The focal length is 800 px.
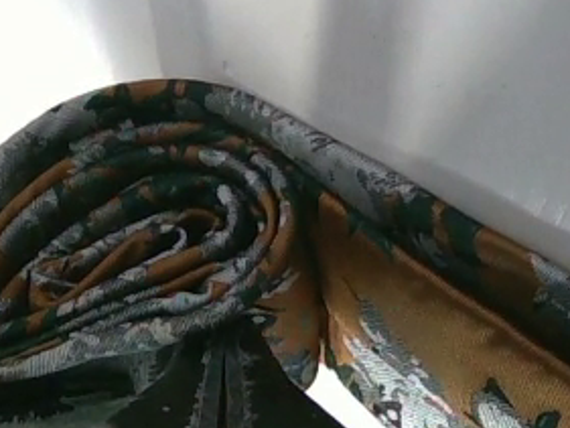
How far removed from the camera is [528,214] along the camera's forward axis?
0.115 meters

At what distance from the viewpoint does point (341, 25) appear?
12.1 centimetres

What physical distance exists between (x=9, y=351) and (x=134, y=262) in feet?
0.086

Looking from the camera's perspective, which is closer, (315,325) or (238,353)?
(238,353)

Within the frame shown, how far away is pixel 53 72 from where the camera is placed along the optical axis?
217mm

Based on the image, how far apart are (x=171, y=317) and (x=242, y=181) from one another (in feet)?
0.092

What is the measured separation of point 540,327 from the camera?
0.351 ft

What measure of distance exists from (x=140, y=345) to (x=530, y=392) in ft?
0.190

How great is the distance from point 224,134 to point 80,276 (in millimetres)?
37

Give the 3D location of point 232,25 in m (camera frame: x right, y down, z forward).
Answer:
(-0.010, -0.034, 0.142)

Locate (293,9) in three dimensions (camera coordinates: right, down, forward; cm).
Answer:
(0.1, -3.3, 12.6)

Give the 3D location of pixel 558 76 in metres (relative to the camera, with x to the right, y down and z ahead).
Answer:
(0.034, -0.017, 0.098)

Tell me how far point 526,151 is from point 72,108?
0.085 m

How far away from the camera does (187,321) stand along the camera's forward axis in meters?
0.121

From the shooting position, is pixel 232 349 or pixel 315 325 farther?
pixel 315 325

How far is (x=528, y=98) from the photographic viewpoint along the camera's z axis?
10.3 cm

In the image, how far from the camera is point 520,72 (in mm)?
102

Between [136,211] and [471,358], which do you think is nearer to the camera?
[471,358]

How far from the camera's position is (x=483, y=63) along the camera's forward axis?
105 mm

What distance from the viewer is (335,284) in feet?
0.448
